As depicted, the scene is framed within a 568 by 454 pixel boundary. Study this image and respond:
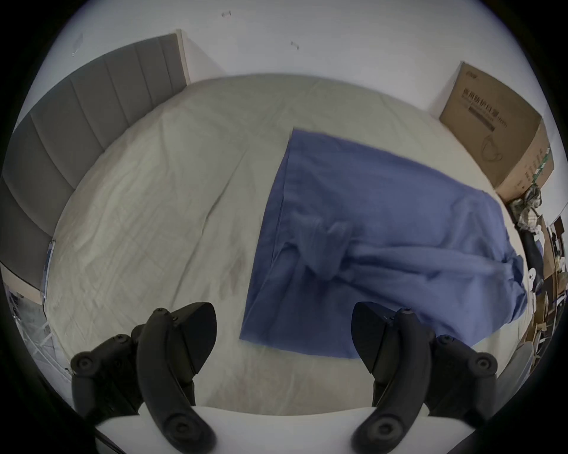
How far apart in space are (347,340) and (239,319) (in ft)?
0.304

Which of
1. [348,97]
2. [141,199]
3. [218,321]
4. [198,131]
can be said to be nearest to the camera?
[218,321]

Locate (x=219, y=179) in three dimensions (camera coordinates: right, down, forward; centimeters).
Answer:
(-8.4, -6.2, 19.9)

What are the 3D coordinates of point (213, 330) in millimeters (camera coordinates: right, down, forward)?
(-46, 67, 90)

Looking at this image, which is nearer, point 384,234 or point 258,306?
point 258,306

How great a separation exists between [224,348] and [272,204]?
0.490 feet

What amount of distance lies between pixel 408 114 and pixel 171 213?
0.789 metres

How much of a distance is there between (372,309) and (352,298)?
0.179 ft

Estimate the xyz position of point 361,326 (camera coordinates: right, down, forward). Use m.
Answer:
(0.047, 0.060, 0.083)

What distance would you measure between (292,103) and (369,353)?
46.2 cm

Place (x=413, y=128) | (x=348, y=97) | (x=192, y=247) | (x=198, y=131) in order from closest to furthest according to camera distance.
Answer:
(x=192, y=247)
(x=198, y=131)
(x=413, y=128)
(x=348, y=97)

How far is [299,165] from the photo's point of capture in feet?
0.703

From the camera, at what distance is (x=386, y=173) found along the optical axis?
0.219 meters

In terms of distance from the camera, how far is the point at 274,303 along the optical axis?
13.0cm

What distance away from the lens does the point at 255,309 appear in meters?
0.126

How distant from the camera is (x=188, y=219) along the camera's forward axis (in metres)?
0.169

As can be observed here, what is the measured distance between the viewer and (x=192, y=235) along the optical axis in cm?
15.9

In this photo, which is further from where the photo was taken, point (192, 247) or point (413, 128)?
point (413, 128)

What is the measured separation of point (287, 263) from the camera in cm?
14.8

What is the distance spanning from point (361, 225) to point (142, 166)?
365 millimetres

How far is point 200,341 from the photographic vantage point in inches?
2.80

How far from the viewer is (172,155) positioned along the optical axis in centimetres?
23.0

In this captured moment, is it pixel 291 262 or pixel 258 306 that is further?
pixel 291 262
